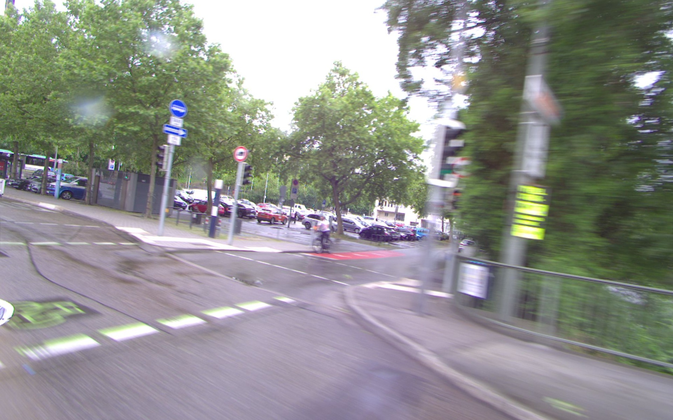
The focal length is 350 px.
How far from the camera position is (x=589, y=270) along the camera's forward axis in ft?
21.5

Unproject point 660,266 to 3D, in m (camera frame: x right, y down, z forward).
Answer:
(6.08, 0.85, 6.52)

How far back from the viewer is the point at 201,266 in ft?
27.4

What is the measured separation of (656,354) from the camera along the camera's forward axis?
12428 mm

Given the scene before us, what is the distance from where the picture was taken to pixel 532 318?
8.83 m

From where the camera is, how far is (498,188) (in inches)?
298

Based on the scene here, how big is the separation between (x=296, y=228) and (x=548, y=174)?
32680 millimetres

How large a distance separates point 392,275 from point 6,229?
1198cm

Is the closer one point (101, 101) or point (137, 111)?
point (137, 111)

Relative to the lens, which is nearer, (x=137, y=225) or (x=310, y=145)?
(x=137, y=225)

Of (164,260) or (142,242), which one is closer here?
(164,260)

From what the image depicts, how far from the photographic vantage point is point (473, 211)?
24.7ft

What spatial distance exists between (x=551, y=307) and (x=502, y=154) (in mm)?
3903

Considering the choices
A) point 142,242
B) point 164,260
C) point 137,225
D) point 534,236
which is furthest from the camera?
point 137,225

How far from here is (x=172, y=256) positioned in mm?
9198

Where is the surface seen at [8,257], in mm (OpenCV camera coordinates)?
(-6219, 686, 6537)

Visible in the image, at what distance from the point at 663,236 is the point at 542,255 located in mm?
1996

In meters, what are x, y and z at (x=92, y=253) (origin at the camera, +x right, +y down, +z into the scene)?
(-5.73, 0.76, 8.07)

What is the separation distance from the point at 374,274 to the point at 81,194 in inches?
1047

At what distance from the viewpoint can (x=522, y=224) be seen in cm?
581

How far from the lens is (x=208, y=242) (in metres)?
13.8

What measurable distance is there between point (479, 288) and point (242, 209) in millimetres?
37260

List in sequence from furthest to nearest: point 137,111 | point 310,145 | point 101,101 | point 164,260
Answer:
point 310,145, point 101,101, point 137,111, point 164,260
